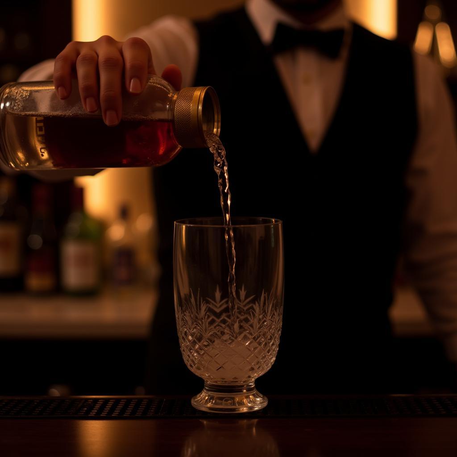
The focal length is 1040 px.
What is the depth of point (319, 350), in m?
1.627
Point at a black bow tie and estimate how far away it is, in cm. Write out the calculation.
Position in the image: (307, 39)
Edges: (274, 38), (342, 42)
Size in pixels = √((342 - 274)² + (42 - 38)²) = 68 px
True size ≈ 10.9 cm
Distance = focal length · true size / size in pixels = 1040 · 10.9 / 68 = 166.7 cm
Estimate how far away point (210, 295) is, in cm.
111.3
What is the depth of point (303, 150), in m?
1.632
